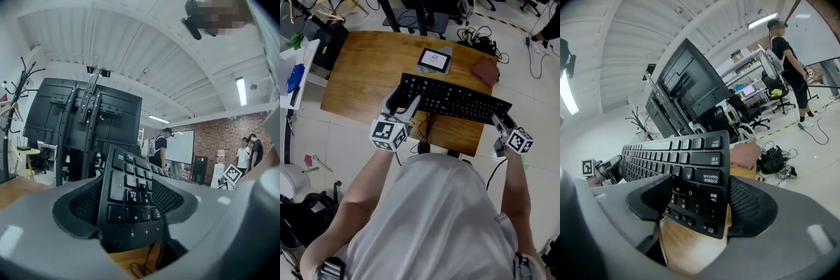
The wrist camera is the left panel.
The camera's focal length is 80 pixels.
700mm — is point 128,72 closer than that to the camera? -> Nope
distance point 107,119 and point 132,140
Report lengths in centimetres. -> Somewhere around 30.8cm.
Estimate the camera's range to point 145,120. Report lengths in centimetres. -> The depth is 433.6cm.
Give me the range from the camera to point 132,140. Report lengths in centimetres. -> Roughly 80.2cm from the viewpoint.
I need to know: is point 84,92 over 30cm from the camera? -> Yep
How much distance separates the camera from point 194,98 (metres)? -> I'd estimate 2.374m.
